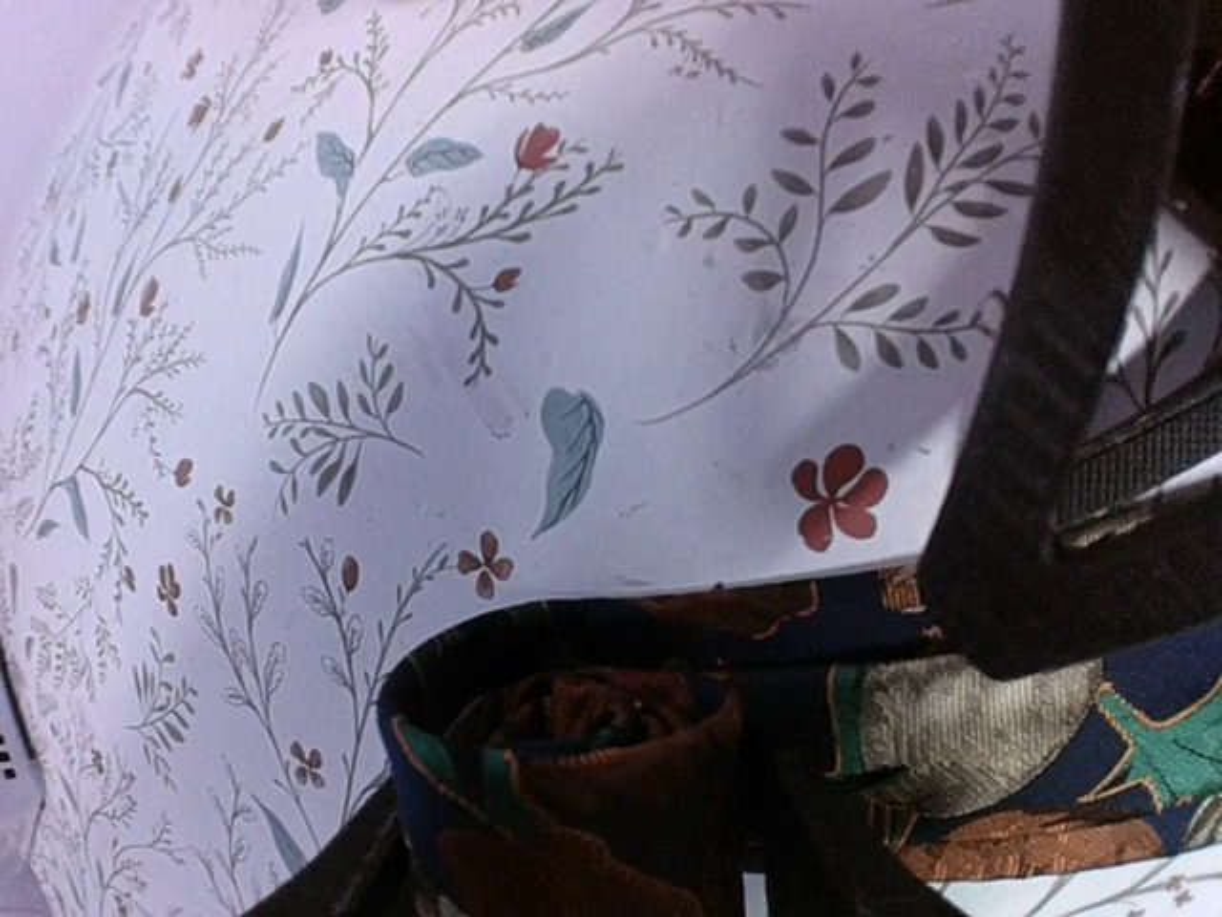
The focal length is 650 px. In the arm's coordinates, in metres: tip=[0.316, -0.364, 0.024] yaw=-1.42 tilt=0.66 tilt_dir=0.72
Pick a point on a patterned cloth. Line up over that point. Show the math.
Patterned cloth: at (566, 807)
Where the gripper would land: (607, 778)
Gap right in the picture: about 0.011 m, after correcting for the viewing angle (in raw pixels, the point is left of the landing spot)
Gap up in the picture: about 0.013 m, after correcting for the viewing angle (in raw pixels, the point is below the landing spot)
Picture right, in the arm's axes = (cos(yaw), sin(yaw)) = (cos(-1.42), sin(-1.42)) = (0.150, -0.989)
Picture up, in the arm's axes = (-sin(yaw), cos(yaw)) = (0.989, 0.150)
Move = gap right * picture right + gap up * picture up = 0.011 * (0.150, -0.989) + 0.013 * (0.989, 0.150) = (0.015, -0.009) m
Goal = tip + move = (0.316, -0.364) + (0.015, -0.009) = (0.331, -0.373) m
Distance to move = sqrt(0.015^2 + (-0.009)^2) = 0.017 m
Lined up to begin with (within 0.02 m)? 0.017 < 0.02, so yes
